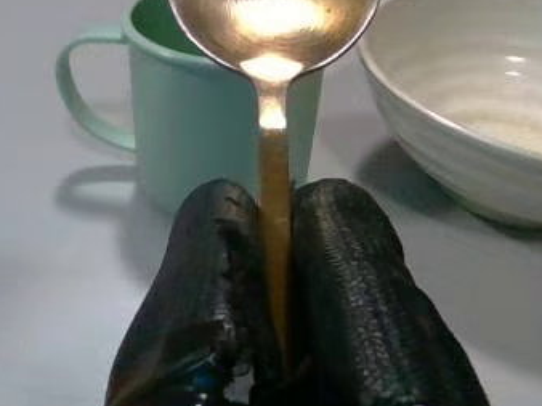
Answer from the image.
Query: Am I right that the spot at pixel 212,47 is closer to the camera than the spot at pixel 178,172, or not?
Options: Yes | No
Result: Yes
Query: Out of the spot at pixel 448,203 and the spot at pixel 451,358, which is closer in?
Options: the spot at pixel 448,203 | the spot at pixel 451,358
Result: the spot at pixel 451,358
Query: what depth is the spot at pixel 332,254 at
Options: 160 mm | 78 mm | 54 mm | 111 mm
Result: 78 mm
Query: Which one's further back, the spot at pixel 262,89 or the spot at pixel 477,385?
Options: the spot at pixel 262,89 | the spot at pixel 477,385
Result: the spot at pixel 262,89
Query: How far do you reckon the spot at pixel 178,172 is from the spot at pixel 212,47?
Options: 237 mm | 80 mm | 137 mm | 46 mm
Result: 137 mm
